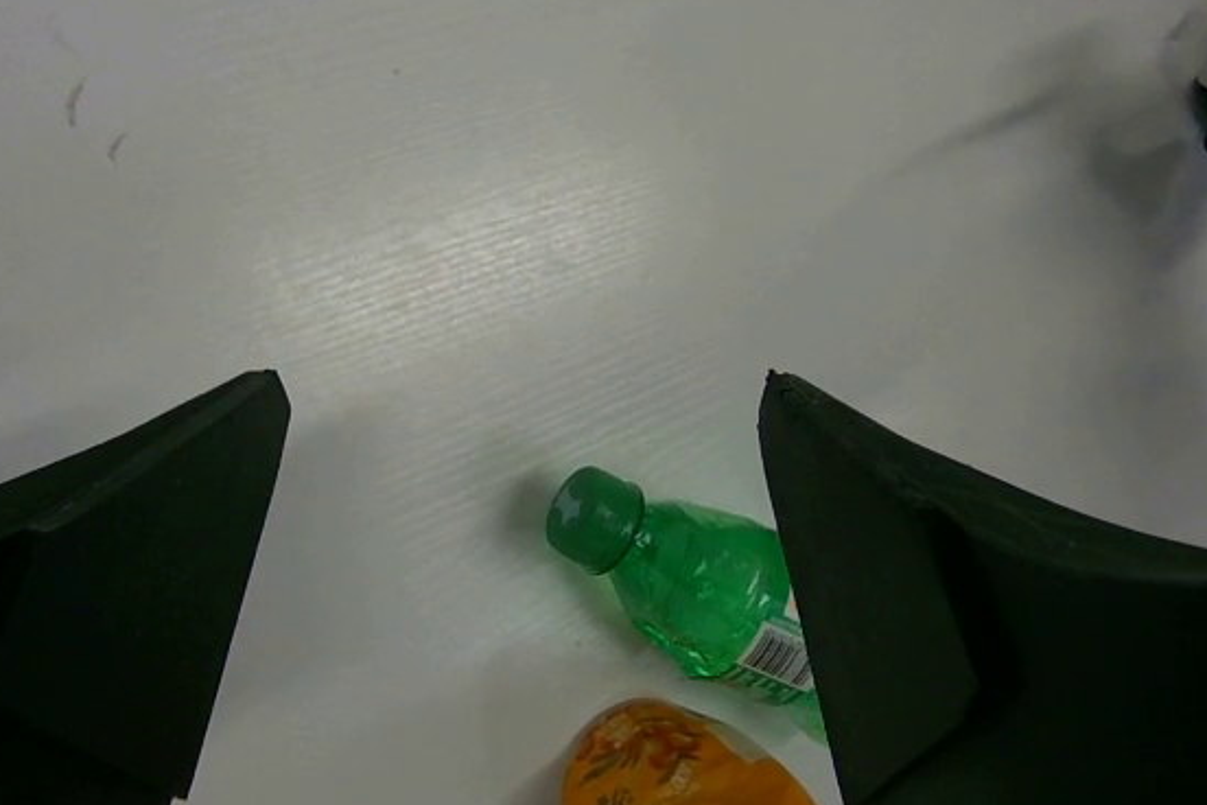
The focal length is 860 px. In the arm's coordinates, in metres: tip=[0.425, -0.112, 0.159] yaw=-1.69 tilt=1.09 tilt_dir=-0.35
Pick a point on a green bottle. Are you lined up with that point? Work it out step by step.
Green bottle: at (698, 572)
Spot straight below the gripper: (352, 413)
Offset right in the picture ≈ 0.103 m
Offset up in the picture ≈ -0.051 m
Picture right, in the arm's axes = (cos(yaw), sin(yaw)) = (cos(-1.69), sin(-1.69)) = (-0.119, -0.993)
Picture up, in the arm's axes = (-sin(yaw), cos(yaw)) = (0.993, -0.119)
Move = offset right * picture right + offset up * picture up = 0.103 * (-0.119, -0.993) + (-0.051) * (0.993, -0.119) = (-0.063, -0.096) m
Goal = tip + move = (0.425, -0.112) + (-0.063, -0.096) = (0.362, -0.208) m
Length of the move = sqrt((-0.063)^2 + (-0.096)^2) = 0.115 m
Lined up (within 0.02 m)? 0.115 >= 0.02, so no
